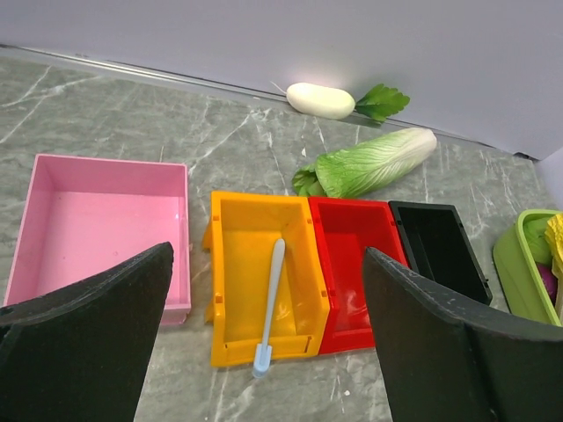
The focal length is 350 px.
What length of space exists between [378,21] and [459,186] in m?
0.345

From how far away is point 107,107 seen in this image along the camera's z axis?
49.0cm

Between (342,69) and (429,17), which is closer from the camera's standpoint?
(429,17)

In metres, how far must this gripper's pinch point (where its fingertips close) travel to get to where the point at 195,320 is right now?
0.276

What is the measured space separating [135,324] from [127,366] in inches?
0.49

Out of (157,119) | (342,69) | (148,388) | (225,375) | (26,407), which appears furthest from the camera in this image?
(342,69)

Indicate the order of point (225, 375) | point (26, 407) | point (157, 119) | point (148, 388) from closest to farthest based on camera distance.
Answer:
point (26, 407) → point (148, 388) → point (225, 375) → point (157, 119)

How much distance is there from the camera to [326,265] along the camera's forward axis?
38.8 cm

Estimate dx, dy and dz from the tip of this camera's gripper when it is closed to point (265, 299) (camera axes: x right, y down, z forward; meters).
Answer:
(-0.013, 0.089, 0.276)

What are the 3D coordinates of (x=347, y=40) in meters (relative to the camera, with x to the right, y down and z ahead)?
(0.109, -0.279, 0.550)

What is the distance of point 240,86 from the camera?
24.28 inches

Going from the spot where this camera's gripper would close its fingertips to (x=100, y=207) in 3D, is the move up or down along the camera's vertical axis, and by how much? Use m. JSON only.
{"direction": "up", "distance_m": 0.025}

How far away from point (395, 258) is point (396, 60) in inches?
14.05

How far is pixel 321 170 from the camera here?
1.518 feet

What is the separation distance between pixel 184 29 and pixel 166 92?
0.318 ft

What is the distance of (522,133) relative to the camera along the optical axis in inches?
29.97

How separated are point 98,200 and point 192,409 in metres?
0.262

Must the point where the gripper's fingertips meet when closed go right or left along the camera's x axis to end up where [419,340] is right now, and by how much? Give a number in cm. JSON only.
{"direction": "right", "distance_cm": 4.2}

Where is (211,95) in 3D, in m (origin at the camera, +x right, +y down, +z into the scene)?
(-0.114, -0.195, 0.569)

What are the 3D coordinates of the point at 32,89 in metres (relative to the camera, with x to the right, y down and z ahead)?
(-0.338, -0.169, 0.465)

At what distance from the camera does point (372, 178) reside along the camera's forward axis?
19.82 inches

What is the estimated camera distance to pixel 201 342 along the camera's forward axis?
37.9 centimetres

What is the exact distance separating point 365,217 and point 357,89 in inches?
11.43

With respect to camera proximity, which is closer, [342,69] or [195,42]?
[195,42]

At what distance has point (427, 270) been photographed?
530mm

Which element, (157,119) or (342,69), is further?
(342,69)

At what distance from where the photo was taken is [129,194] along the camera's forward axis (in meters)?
0.433
